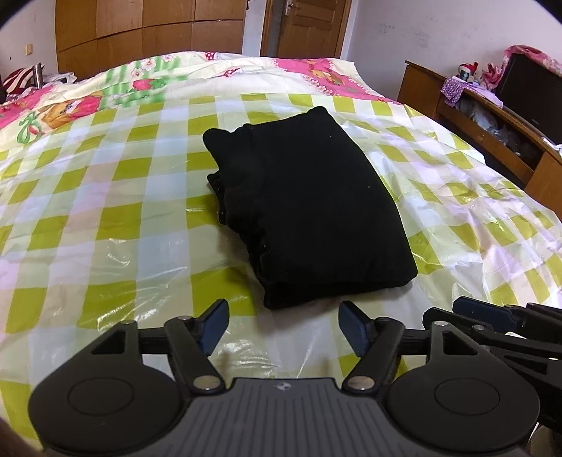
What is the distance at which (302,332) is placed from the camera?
0.205 m

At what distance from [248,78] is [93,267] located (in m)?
0.541

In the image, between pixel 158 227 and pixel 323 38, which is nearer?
pixel 158 227

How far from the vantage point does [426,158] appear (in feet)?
1.514

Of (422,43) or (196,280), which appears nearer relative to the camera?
(196,280)

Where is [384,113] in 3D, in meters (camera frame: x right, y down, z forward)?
(0.259, -0.337, 0.577)

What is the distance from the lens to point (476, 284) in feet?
0.762

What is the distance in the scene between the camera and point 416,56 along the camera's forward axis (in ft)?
4.936

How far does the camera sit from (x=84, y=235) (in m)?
0.239

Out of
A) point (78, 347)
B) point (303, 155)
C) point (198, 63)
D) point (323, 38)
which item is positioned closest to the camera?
point (78, 347)

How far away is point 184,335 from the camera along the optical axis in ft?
0.267

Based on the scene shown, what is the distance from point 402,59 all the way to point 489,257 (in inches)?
87.96

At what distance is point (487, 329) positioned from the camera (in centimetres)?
10.5

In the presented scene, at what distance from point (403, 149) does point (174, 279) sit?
473mm

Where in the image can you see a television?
(534, 95)

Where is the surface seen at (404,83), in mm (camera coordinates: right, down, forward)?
(717, -959, 1217)

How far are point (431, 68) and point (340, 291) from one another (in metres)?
2.108

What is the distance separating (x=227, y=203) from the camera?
0.725 ft
